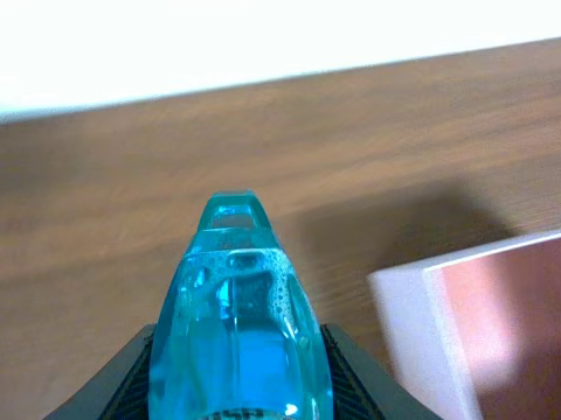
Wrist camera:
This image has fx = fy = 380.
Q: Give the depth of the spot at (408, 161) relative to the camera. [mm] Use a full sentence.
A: The range from the camera to the spot at (408, 161) is 424 millimetres.
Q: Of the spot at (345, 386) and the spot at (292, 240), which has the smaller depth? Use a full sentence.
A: In this photo, of the spot at (345, 386) and the spot at (292, 240), the one closer to the camera is the spot at (345, 386).
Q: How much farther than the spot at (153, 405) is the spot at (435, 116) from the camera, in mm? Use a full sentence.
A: The depth of the spot at (435, 116) exceeds that of the spot at (153, 405) by 377 millimetres.
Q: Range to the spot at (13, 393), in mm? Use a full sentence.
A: Along the camera's viewing axis, the spot at (13, 393) is 288 millimetres out.
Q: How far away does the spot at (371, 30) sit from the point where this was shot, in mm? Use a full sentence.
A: From the look of it, the spot at (371, 30) is 388 millimetres from the camera.
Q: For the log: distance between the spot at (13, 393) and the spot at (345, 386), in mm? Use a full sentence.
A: The spot at (13, 393) and the spot at (345, 386) sit about 336 millimetres from each other.
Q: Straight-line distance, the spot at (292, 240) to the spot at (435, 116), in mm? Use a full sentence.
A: In the real scene, the spot at (292, 240) and the spot at (435, 116) are separated by 225 millimetres, point to point.
